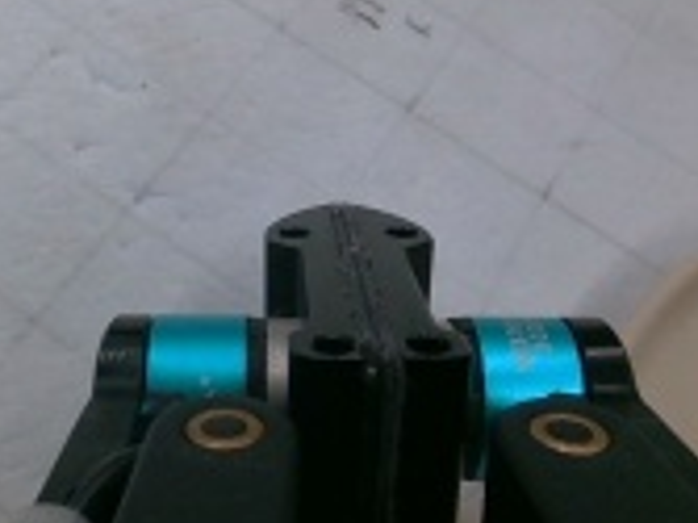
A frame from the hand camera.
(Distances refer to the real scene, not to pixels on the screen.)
The segment joining point (382,278) and point (608,127) has a length of 7.4cm.
In camera coordinates, point (608,127) has a depth of 14.5cm.
The distance from the camera to point (102,198) comes out to 12.0cm.
